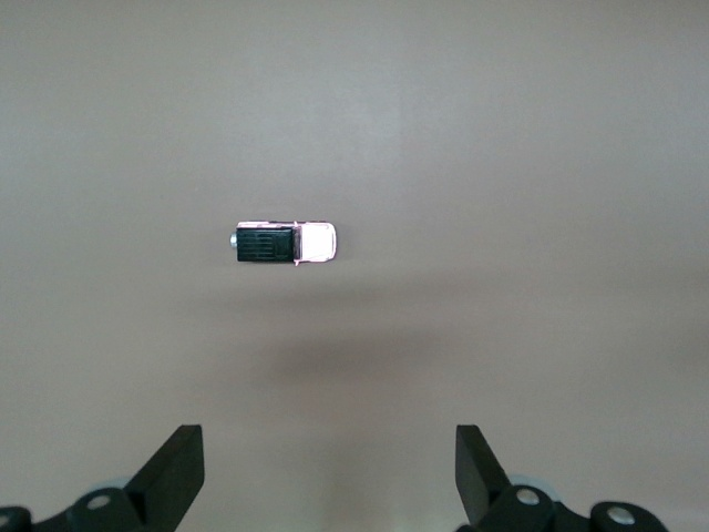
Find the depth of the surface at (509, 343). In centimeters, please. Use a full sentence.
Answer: The distance from the camera to the surface at (509, 343) is 61.0 cm.
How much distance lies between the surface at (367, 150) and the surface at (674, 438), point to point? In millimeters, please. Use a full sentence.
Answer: The actual distance between the surface at (367, 150) and the surface at (674, 438) is close to 625 mm.
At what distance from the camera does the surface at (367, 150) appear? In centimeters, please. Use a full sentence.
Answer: The range from the camera to the surface at (367, 150) is 55.9 cm.
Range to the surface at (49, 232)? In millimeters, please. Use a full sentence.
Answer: The surface at (49, 232) lies at roughly 570 mm from the camera.
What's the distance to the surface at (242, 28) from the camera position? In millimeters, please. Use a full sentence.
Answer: The camera sees the surface at (242, 28) at a depth of 529 mm.
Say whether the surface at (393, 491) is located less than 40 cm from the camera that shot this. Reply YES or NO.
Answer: NO
